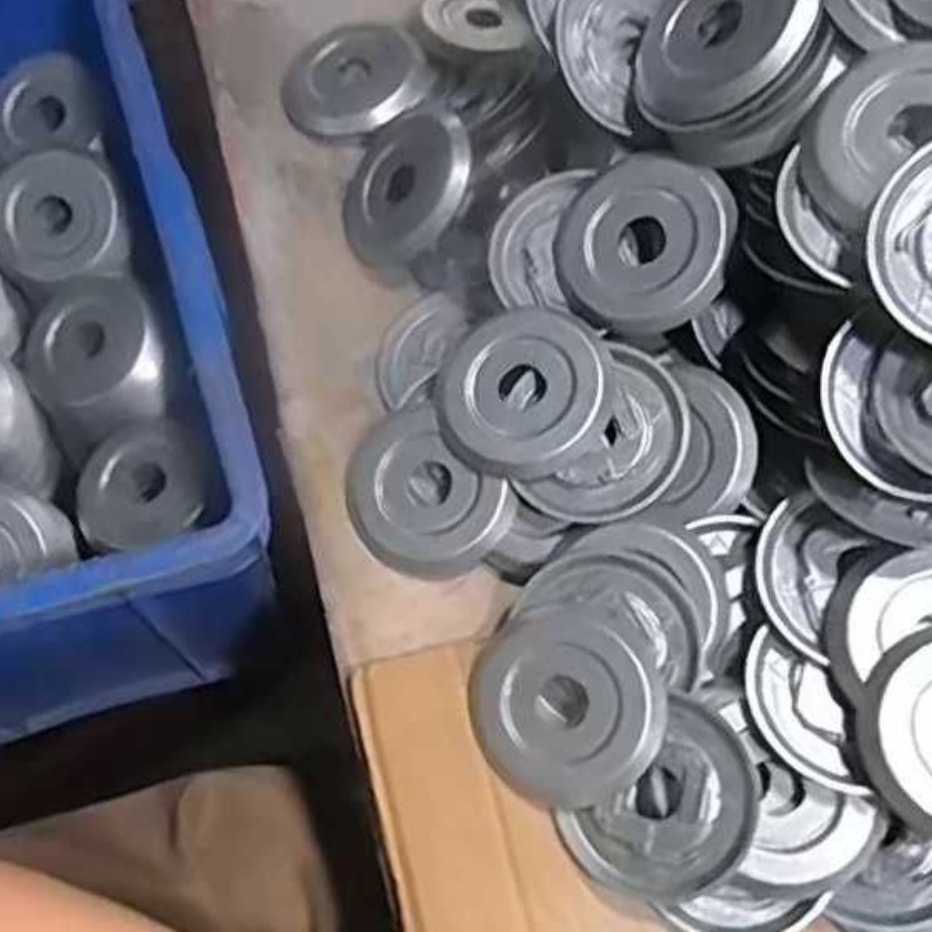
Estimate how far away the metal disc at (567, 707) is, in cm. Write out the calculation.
Edge pixels: (567, 604), (567, 811)
Real span: about 9.0 cm
Span in the image = 811 - 604 = 207 px
Focal length: about 970 px
Depth = focal length * real span / span in the image = 970 * 9.0 / 207 = 42.2 cm
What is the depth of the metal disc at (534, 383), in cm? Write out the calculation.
Edge pixels: (433, 393), (613, 393)
Real span: about 8.6 cm
Span in the image = 613 - 433 = 180 px
Depth = focal length * real span / span in the image = 970 * 8.6 / 180 = 46.3 cm
